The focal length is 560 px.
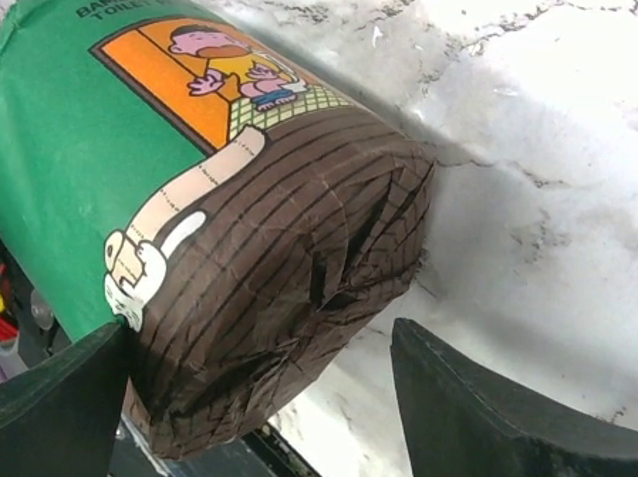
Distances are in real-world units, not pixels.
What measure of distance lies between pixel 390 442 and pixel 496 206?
0.10 meters

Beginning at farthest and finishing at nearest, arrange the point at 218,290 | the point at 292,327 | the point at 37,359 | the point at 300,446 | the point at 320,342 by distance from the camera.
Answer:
the point at 37,359, the point at 300,446, the point at 320,342, the point at 292,327, the point at 218,290

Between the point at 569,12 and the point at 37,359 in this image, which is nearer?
the point at 569,12

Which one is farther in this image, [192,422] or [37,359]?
[37,359]

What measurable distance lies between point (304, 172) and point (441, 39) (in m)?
0.08

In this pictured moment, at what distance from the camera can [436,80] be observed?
18.5 cm

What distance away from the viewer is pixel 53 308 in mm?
164

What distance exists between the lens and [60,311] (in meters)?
0.16

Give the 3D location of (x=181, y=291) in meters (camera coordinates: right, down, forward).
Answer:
(-0.031, 0.012, 0.121)

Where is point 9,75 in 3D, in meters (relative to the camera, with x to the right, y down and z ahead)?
(-0.089, -0.047, 0.155)

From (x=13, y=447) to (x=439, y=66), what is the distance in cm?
15.9

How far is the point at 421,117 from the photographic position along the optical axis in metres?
0.19

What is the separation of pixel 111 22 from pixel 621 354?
17.5 cm

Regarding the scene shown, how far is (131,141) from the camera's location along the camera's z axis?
13.7 cm

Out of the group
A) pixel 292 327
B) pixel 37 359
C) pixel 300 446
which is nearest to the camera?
pixel 292 327

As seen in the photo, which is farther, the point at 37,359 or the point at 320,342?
the point at 37,359

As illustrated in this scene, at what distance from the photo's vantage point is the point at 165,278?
0.12m

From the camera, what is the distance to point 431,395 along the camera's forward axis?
0.11 m

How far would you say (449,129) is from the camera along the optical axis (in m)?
0.18

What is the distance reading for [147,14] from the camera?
0.16 meters

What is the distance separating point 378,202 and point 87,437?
87mm

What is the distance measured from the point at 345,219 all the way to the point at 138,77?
67 millimetres

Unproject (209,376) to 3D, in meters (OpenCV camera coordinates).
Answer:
(-0.026, 0.033, 0.129)
